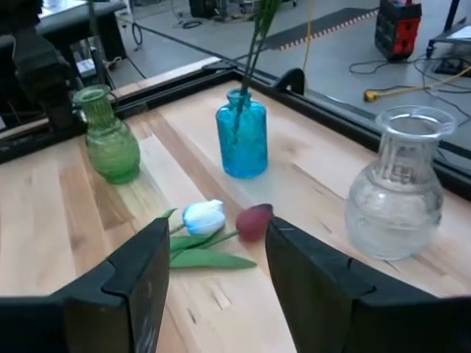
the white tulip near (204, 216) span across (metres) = 0.04
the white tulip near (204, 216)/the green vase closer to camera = white tulip
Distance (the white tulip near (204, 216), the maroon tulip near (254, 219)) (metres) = 0.05
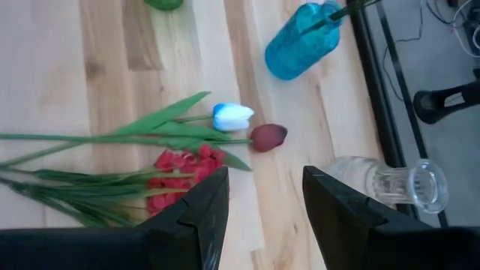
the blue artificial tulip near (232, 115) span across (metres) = 0.04
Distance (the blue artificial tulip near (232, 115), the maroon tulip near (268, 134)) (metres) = 0.05
